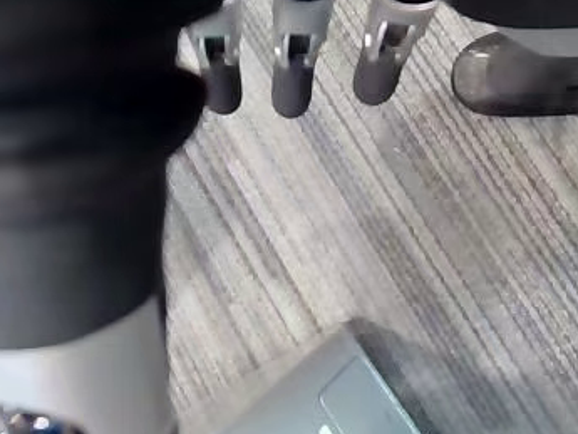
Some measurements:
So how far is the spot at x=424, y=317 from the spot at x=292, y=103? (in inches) About 13.8 in.
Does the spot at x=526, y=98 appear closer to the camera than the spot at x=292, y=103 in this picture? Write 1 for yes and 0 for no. 0
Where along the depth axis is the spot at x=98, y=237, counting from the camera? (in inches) About 2.1 in.
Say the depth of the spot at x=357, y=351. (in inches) About 18.9 in.
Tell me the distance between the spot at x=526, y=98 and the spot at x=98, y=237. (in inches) About 16.9 in.
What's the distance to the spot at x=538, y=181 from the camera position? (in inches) About 16.8 in.
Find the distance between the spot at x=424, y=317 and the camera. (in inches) About 18.9 in.
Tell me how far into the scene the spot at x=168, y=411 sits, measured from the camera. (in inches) About 2.9 in.
